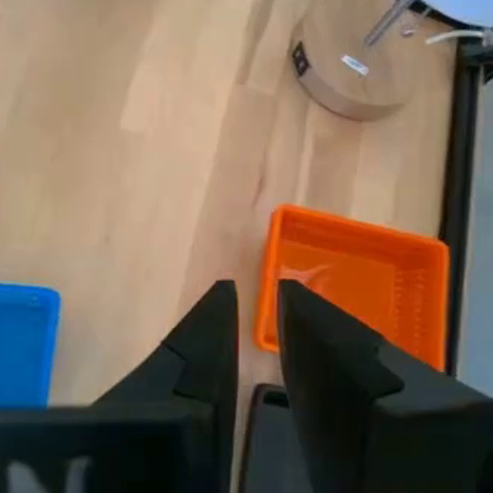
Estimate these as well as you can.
If I tell the robot to shift its gripper rightward in the camera frame, will that help it reach the round wooden disc? -> yes
Which border of the frame, right or left, lies furthest from the round wooden disc? -> left
Poking the orange basket at (371, 266) so it moves away from the image's vertical centre line: left or right side? -> left
